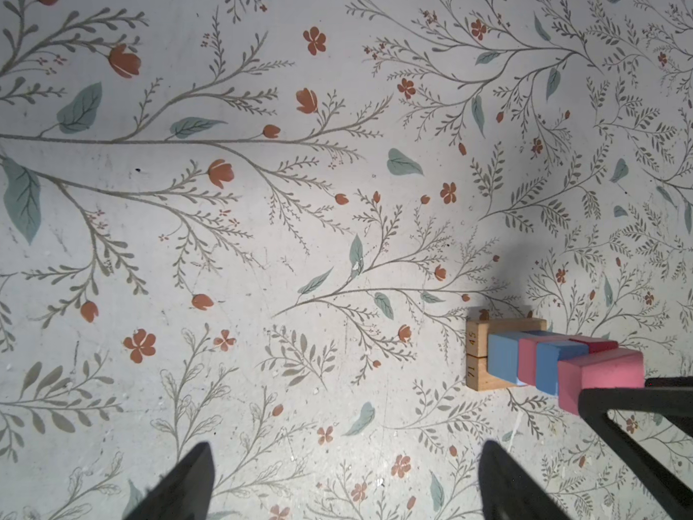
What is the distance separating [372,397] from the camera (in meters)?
0.250

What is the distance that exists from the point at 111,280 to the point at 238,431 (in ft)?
0.372

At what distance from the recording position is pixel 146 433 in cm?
19.6

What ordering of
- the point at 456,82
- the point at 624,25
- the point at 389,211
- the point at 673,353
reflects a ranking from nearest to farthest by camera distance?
1. the point at 389,211
2. the point at 456,82
3. the point at 624,25
4. the point at 673,353

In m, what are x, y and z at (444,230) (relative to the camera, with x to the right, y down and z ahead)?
(0.079, -0.022, 0.275)

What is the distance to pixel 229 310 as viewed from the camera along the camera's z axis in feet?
0.703

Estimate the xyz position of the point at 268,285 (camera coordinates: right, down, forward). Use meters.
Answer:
(-0.051, 0.016, 0.223)

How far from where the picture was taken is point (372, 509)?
24.8 centimetres

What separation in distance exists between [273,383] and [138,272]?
10.3cm

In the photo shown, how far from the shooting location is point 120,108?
19.4 cm

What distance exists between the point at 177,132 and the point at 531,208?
0.289 meters

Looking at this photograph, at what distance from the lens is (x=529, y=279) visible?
1.013 feet

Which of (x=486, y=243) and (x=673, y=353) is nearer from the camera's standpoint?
(x=486, y=243)

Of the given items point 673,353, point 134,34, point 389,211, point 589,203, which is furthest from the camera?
point 673,353

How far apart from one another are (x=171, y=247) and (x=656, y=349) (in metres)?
0.489

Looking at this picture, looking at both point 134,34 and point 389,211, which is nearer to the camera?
point 134,34

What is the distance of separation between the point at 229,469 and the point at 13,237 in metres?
0.170

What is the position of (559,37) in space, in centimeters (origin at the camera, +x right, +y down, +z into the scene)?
(20.0, -19.4, 32.5)

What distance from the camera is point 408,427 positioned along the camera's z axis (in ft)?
0.854

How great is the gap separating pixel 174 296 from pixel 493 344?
0.750ft

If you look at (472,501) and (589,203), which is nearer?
(472,501)

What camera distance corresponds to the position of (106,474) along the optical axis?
0.189 metres

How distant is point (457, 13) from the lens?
0.926 ft
